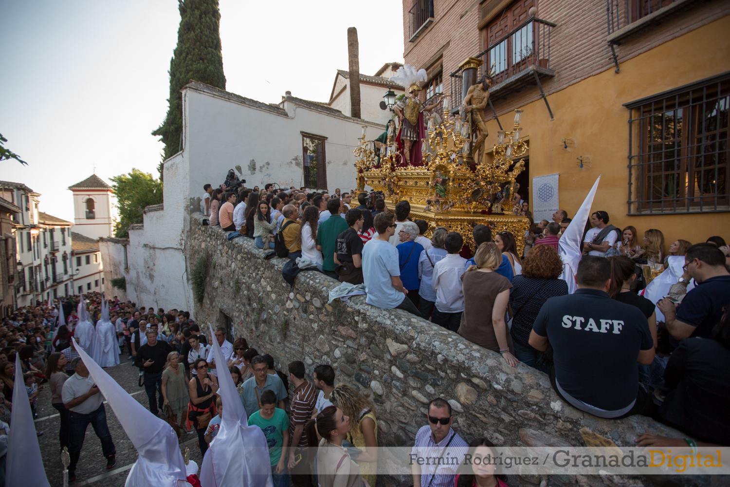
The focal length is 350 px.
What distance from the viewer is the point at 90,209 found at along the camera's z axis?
4016 centimetres

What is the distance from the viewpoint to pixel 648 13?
6.27 m

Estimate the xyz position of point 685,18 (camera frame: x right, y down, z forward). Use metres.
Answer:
(5.10, -3.58, 5.57)

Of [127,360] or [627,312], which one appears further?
[127,360]

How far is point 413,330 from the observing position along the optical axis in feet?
10.8

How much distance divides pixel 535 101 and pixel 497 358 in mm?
7966

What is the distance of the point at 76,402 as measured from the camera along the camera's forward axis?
15.7 ft

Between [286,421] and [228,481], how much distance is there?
0.84 meters

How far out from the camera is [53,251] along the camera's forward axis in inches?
1104

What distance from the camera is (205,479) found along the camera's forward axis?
9.96ft

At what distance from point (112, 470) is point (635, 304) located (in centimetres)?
680

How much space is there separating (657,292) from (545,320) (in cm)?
240

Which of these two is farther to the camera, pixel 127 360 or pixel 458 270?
pixel 127 360

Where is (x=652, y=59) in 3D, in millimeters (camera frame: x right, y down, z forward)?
(4989, -3198, 6086)

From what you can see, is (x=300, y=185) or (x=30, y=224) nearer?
(x=300, y=185)

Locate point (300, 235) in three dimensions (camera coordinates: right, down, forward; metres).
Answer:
(-1.06, -0.12, 5.76)

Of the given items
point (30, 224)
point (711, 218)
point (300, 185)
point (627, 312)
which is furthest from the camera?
point (30, 224)

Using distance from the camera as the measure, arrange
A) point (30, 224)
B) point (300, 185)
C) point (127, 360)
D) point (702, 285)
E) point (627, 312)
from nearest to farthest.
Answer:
point (627, 312), point (702, 285), point (127, 360), point (300, 185), point (30, 224)

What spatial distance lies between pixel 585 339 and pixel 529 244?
5831 millimetres

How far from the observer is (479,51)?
10.2m

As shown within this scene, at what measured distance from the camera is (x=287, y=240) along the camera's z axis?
5805 millimetres

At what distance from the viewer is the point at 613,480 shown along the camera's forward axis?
6.75 feet

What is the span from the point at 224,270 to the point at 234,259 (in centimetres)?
87
